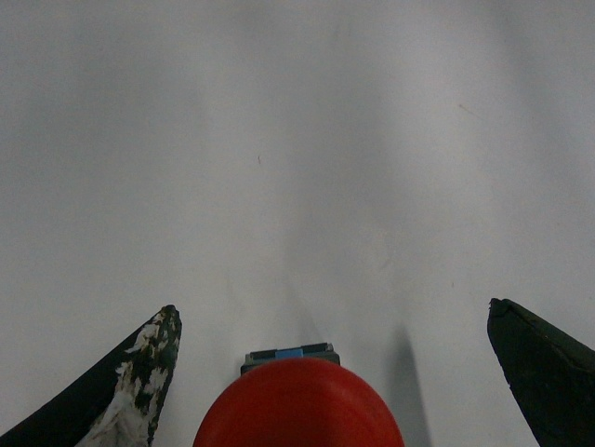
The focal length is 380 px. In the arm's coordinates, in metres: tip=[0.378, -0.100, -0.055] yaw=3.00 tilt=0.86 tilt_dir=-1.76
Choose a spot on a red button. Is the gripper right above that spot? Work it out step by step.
Red button: at (299, 405)
Spot straight below the gripper: (327, 325)
Gap right in the image ≈ -0.011 m
Gap up in the image ≈ -0.019 m
Image right, in the arm's axes = (cos(yaw), sin(yaw)) = (cos(3.00), sin(3.00)) = (-0.990, 0.141)
Image up, in the arm's axes = (-sin(yaw), cos(yaw)) = (-0.141, -0.990)
Move = gap right × image right + gap up × image up = -0.011 × (-0.990, 0.141) + (-0.019) × (-0.141, -0.990) = (0.014, 0.017) m
Goal = tip + move = (0.378, -0.100) + (0.014, 0.017) = (0.392, -0.083) m
Distance to move = √(0.014² + 0.017²) = 0.022 m
Lined up (within 0.02 m)? 0.022 ≥ 0.02, so no
